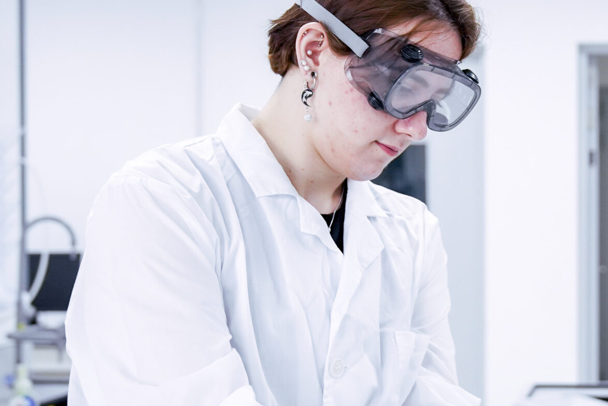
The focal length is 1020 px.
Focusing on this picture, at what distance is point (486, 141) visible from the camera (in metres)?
4.24

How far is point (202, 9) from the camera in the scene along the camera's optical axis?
461 centimetres

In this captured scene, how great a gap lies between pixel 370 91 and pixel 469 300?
130 inches

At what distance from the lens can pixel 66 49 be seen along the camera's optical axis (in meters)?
4.71

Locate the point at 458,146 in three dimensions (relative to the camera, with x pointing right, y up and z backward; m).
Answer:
(0.68, 0.25, -4.44)

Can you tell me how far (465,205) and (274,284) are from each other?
323cm

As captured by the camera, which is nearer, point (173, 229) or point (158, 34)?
point (173, 229)

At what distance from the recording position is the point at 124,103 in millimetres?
4665

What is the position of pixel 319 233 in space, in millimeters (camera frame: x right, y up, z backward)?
(21, -39, -1334)

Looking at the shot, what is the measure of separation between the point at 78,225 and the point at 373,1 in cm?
371

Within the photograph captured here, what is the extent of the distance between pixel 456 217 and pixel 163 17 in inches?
61.3

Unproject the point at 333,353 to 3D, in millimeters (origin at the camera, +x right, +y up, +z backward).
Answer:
(37, -187, -1271)

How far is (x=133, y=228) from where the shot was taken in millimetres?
1148

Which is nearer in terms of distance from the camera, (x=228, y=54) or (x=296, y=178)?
(x=296, y=178)

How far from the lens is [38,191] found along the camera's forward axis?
4.68 metres

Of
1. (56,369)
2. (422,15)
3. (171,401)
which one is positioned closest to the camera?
(171,401)

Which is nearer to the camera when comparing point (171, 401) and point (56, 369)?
point (171, 401)

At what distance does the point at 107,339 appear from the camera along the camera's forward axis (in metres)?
1.13

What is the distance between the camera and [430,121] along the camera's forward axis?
1.29 meters

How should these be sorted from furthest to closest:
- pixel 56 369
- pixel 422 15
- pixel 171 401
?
pixel 56 369 → pixel 422 15 → pixel 171 401

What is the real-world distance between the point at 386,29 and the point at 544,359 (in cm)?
320

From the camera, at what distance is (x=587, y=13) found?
417cm

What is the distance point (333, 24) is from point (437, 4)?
13cm
